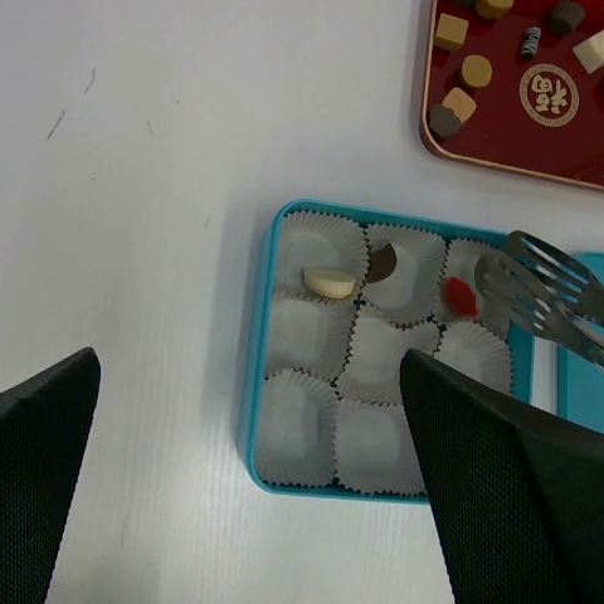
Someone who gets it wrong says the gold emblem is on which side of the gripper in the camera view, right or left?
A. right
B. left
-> B.
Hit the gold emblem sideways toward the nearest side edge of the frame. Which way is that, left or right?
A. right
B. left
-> A.
